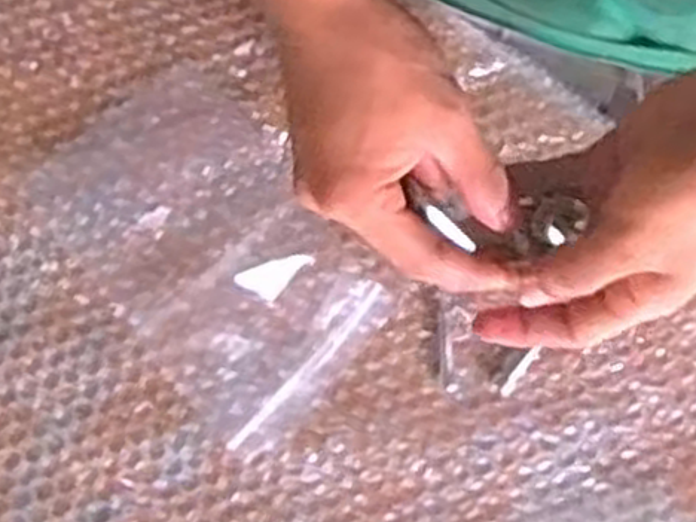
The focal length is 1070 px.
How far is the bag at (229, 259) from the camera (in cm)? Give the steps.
Edge pixels: (96, 118), (327, 386)
Actual span ≈ 17.7 cm
Apparent span = sqrt((327 - 96)^2 + (386 - 118)^2) = 354 px
Depth = focal length * actual span / apparent span = 1070 * 17.7 / 354 = 53.5 cm
